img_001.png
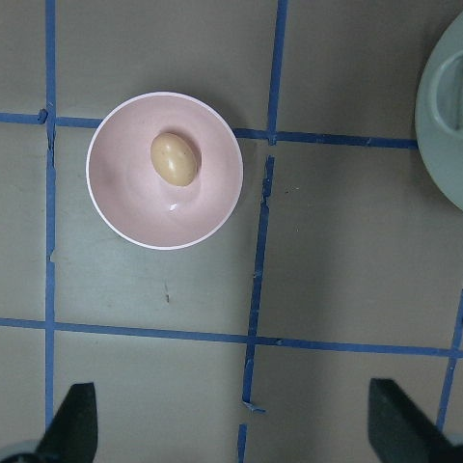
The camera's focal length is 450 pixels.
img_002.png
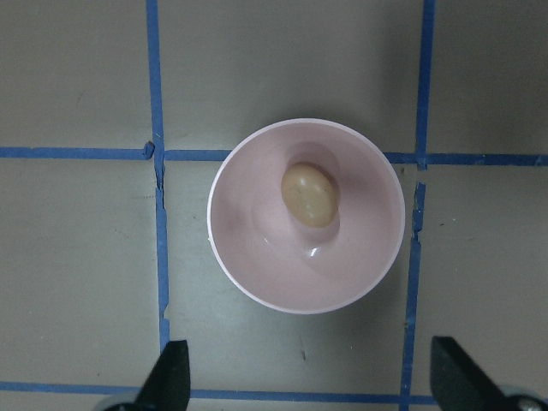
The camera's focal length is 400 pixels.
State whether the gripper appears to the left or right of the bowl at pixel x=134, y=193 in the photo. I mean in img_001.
Right.
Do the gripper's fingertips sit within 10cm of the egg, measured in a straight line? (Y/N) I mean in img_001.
N.
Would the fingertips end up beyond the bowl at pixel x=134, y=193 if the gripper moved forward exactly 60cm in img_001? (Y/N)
Y.
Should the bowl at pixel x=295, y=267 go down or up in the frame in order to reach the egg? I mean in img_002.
Up.
